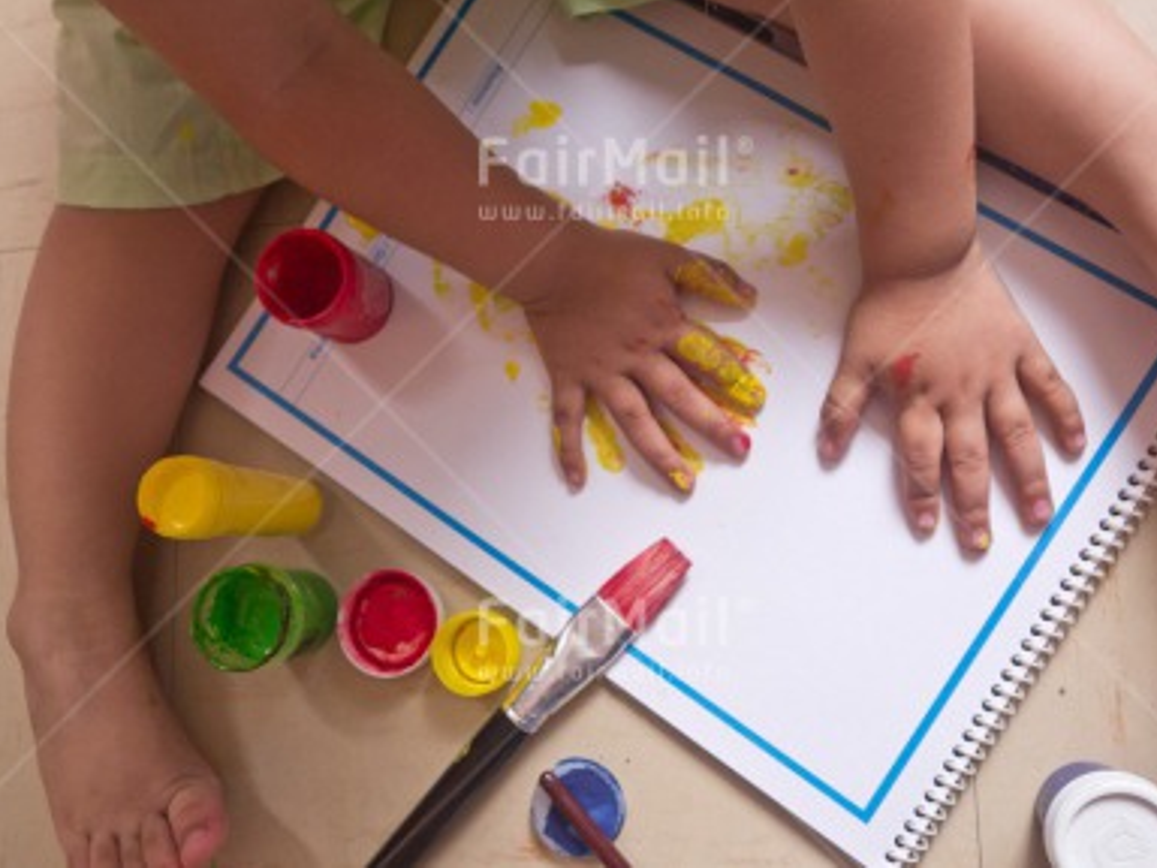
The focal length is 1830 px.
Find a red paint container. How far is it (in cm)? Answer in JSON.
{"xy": [323, 287], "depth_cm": 62.6}
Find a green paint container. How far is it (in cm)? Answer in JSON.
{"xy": [260, 616], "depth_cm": 61.7}
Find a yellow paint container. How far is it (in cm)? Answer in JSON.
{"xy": [224, 501], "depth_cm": 59.7}
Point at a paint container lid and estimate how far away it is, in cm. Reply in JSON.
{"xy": [390, 622], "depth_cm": 62.8}
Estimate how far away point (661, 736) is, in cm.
61.8
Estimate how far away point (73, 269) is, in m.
0.657
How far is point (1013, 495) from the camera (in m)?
0.608
